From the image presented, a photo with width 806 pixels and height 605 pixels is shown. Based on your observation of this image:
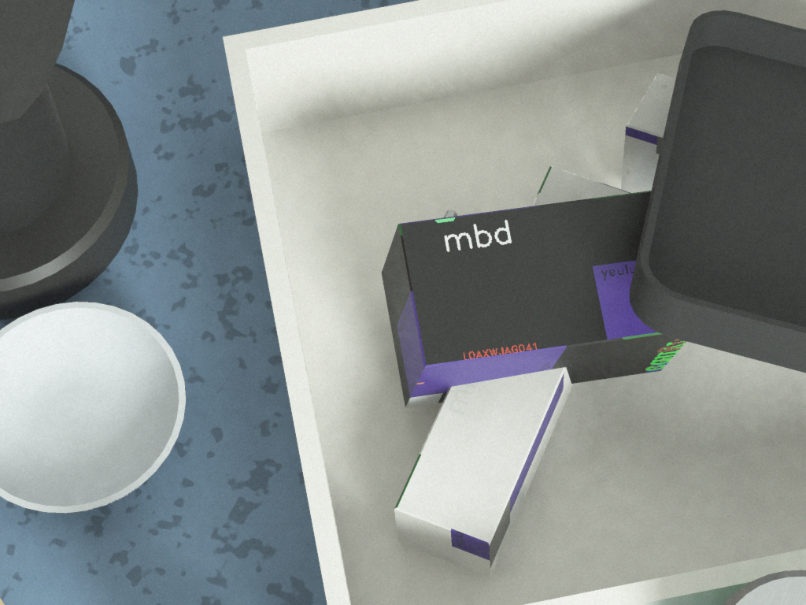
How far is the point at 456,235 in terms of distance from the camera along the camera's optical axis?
2.995 feet

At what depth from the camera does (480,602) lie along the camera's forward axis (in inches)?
36.82

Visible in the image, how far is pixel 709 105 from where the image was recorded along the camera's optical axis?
3.175 feet

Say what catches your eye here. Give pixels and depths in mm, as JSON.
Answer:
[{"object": "bowl", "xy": [84, 406], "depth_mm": 985}]

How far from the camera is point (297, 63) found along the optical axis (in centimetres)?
100.2

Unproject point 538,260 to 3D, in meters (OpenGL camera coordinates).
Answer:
(0.057, 0.018, -0.914)

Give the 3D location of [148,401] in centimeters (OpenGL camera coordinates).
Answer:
(-11.5, -4.4, -98.2)

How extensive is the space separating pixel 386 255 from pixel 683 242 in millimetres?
166

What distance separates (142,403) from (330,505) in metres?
0.139

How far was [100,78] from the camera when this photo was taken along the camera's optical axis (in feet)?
3.511

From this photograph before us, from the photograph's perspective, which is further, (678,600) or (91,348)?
(91,348)

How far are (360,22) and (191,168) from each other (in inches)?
4.64

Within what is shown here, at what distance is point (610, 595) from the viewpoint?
0.859 m

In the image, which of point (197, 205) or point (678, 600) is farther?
point (197, 205)

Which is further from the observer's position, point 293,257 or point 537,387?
point 293,257

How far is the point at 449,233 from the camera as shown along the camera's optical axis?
35.93 inches

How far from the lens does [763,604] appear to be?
32.18 inches

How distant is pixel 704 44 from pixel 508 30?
0.091 m
